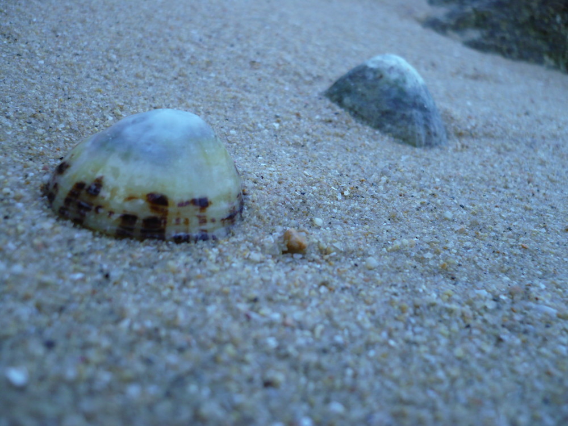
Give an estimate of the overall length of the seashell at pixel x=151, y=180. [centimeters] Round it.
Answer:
4
